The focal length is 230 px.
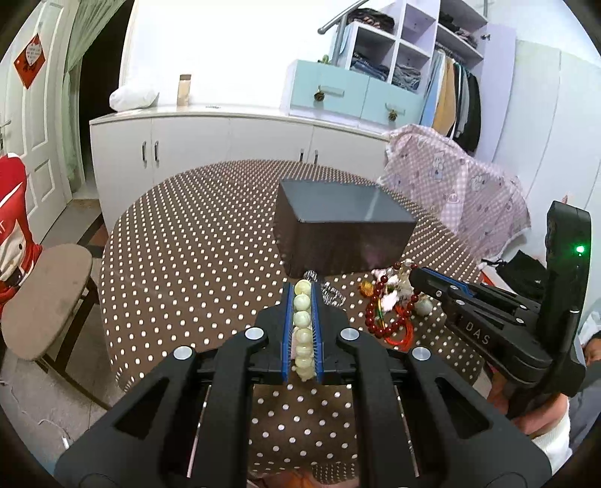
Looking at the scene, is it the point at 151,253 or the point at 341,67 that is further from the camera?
the point at 341,67

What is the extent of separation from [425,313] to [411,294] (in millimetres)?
26

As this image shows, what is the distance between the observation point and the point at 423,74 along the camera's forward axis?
974 mm

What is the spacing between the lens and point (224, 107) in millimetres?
1049

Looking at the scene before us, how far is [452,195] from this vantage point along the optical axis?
2.411 ft

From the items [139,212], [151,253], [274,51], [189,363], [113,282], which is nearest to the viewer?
[189,363]

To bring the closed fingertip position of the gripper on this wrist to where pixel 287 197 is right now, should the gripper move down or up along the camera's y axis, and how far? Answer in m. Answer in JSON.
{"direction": "up", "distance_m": 0.069}

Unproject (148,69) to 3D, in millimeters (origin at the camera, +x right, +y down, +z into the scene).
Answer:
(-959, -1019, 940)

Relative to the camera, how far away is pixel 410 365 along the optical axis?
0.061 m

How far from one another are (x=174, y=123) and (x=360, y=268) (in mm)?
989

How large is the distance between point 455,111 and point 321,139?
0.842 metres

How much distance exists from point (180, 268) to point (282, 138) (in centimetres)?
88.6

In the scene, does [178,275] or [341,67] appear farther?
[341,67]

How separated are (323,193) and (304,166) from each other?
0.310 metres

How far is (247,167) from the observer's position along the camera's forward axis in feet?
1.534

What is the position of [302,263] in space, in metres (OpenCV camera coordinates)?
(0.000, 0.029, 0.218)

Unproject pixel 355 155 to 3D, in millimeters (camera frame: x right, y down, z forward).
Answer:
(261, -374, 1068)

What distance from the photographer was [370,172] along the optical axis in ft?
3.721

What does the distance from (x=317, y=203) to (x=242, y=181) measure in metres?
0.225

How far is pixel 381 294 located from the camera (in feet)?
0.711

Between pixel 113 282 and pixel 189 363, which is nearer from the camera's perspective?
pixel 189 363

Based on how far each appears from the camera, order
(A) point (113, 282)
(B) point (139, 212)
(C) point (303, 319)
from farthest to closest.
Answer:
(B) point (139, 212)
(A) point (113, 282)
(C) point (303, 319)

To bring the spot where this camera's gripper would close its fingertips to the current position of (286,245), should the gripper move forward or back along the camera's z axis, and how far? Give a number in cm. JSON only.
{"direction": "forward", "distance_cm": 9.6}

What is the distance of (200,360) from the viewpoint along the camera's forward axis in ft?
0.214

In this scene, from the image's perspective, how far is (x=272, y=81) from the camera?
1175mm

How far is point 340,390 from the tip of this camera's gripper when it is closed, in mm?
83

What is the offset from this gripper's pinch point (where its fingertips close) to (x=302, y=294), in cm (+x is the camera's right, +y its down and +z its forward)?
(0.0, -0.4, -1.7)
